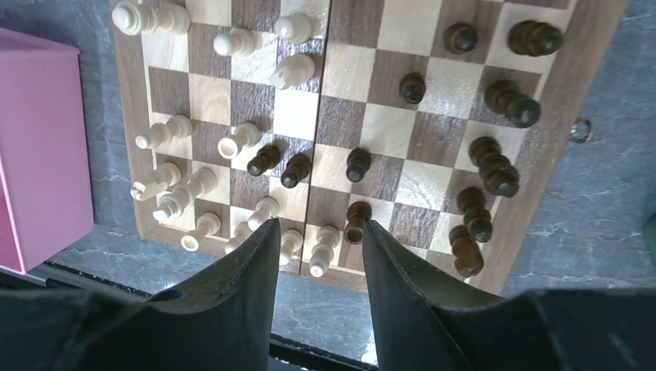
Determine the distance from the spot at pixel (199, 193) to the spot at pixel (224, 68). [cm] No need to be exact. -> 9 centimetres
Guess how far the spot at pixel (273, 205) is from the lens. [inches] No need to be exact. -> About 10 inches from the camera.
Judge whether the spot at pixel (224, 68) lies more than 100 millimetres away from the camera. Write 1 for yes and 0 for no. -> 1
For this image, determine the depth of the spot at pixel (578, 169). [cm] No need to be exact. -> 23 centimetres.
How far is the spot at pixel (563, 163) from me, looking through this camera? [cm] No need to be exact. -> Roughly 23 centimetres from the viewpoint.
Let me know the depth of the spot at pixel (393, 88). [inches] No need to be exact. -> Estimated at 8 inches.
